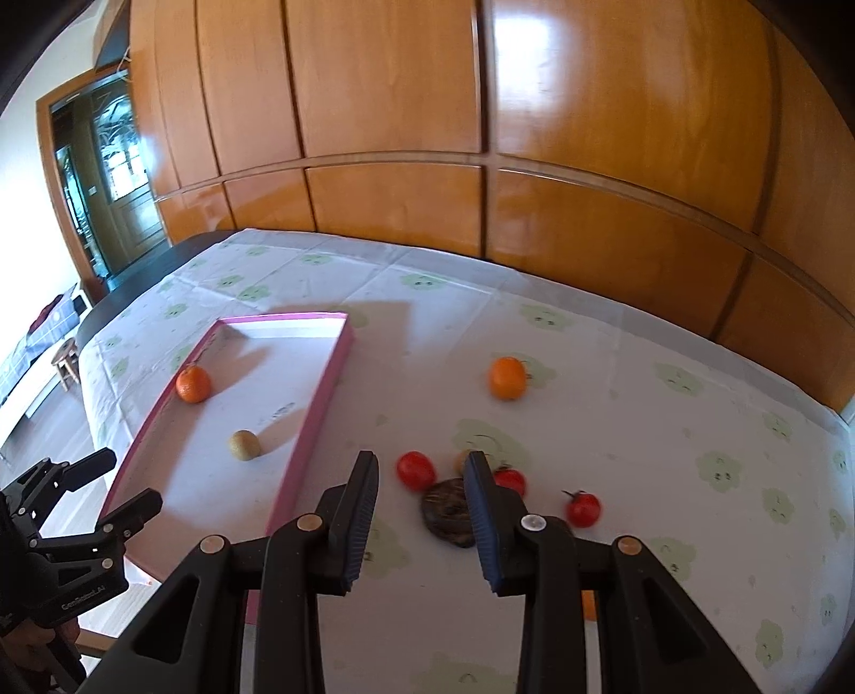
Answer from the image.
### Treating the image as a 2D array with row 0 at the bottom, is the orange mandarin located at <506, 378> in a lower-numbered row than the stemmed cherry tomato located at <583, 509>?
No.

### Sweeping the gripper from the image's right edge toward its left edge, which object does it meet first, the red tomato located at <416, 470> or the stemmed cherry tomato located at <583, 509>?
The stemmed cherry tomato.

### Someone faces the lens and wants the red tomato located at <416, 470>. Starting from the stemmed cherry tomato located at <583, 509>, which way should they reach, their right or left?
Right.

